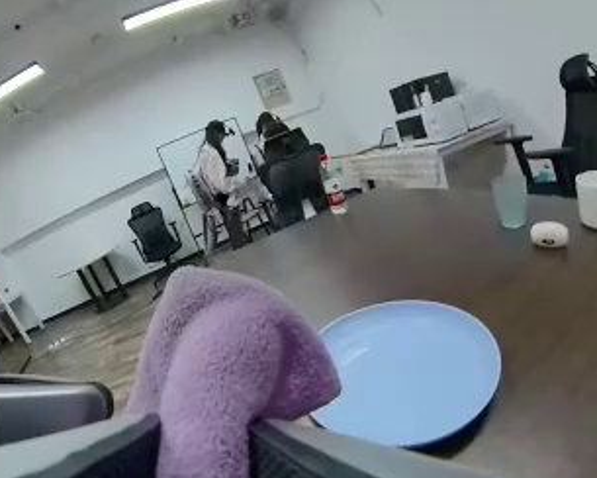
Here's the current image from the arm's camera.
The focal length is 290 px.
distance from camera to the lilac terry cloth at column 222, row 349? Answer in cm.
9.6

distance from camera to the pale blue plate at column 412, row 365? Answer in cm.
39.5

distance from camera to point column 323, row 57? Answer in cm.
432.1

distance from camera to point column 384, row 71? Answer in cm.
350.3

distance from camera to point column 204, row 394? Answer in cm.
8.6

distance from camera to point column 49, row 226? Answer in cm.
331.2

